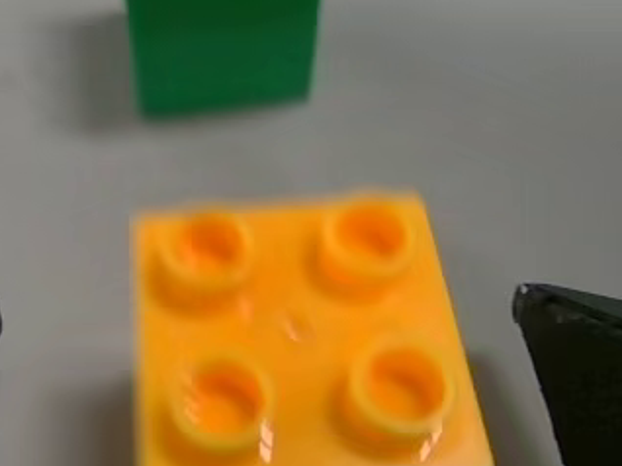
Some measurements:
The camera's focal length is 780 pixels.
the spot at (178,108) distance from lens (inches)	5.1
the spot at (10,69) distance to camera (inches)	5.3
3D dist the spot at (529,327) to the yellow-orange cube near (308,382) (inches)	1.4
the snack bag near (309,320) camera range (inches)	Snack bag not found
